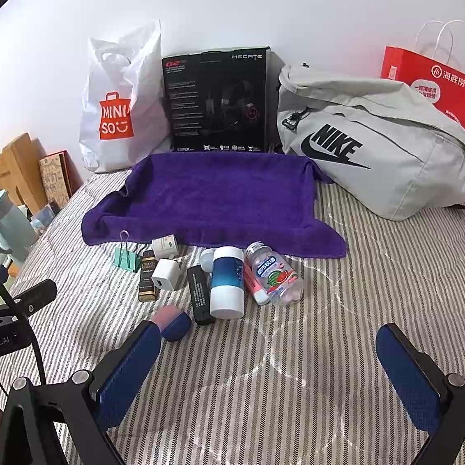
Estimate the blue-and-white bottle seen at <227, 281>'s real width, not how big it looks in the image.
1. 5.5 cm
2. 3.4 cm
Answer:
2
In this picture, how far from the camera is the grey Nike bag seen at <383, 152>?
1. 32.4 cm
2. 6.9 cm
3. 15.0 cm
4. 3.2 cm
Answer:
1
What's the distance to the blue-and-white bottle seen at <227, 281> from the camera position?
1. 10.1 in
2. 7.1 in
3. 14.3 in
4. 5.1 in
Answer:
1
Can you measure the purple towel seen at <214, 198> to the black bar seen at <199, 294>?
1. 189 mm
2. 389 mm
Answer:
1
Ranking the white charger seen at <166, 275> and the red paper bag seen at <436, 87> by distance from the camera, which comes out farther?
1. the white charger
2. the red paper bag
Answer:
2
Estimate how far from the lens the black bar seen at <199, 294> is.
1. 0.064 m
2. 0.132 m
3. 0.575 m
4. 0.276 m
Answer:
4
